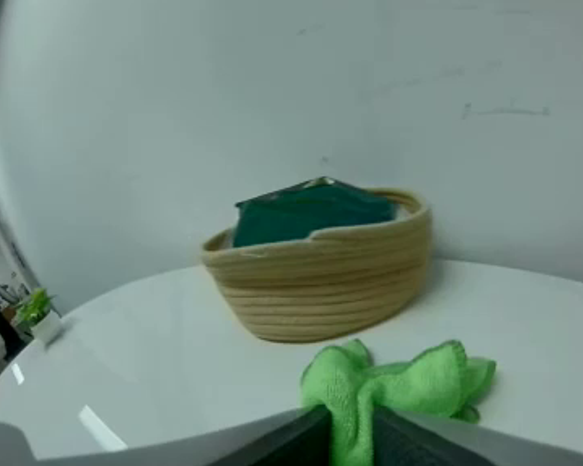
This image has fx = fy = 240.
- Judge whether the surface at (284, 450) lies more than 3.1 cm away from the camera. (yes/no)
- Yes.
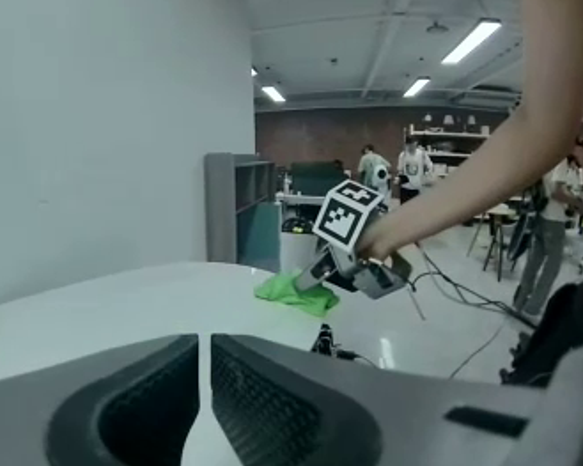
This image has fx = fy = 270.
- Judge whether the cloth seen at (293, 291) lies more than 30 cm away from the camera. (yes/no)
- Yes.
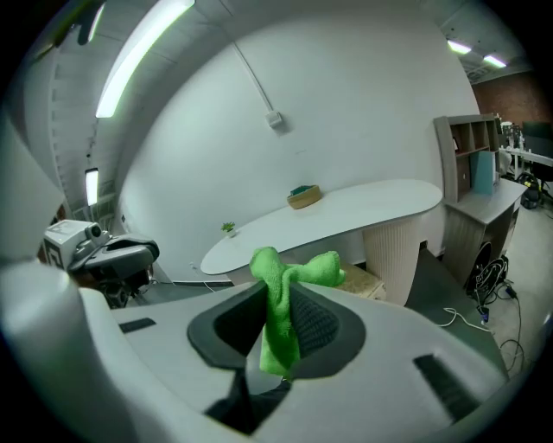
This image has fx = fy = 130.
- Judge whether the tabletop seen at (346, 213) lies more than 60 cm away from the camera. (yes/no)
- No.
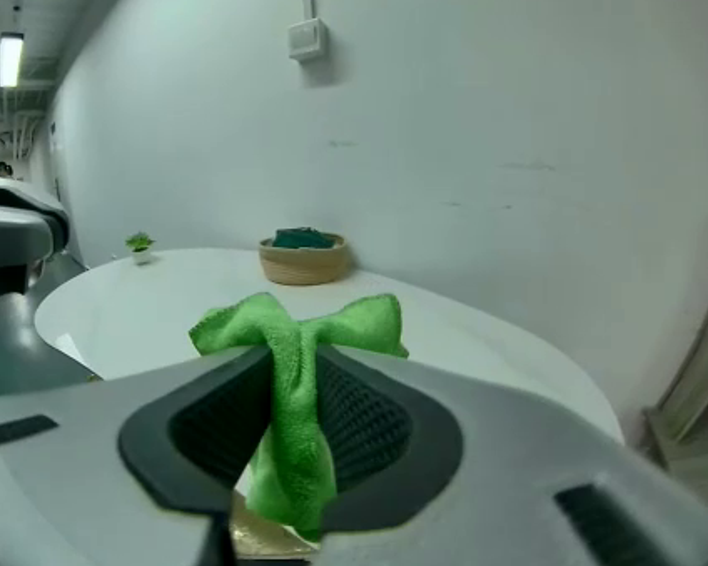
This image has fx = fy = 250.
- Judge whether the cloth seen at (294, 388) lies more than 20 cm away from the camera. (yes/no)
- No.
